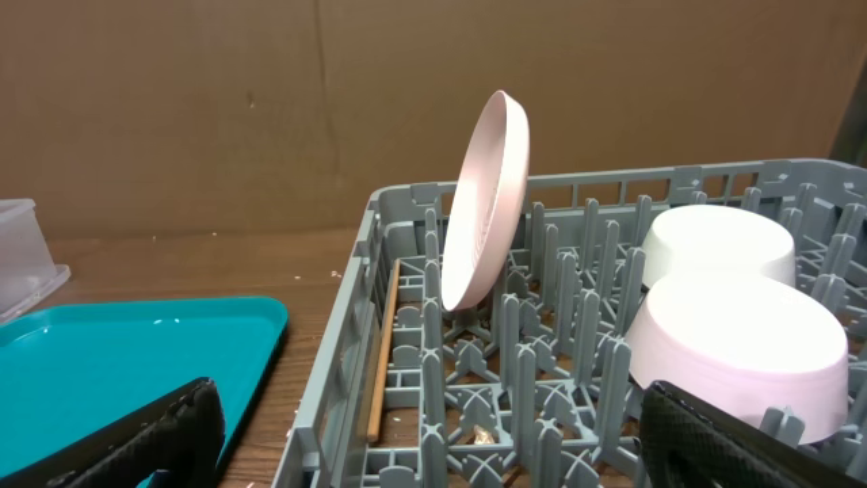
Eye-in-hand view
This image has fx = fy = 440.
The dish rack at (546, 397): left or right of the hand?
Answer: right
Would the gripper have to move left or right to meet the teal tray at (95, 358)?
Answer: left
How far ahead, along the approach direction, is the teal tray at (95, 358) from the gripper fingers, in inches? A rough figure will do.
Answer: around 10 inches
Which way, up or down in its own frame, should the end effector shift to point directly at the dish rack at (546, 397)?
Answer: down
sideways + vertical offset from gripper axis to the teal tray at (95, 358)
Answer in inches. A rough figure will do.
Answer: left: 12 inches, down: 8 inches
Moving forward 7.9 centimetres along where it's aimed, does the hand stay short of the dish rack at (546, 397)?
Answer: yes
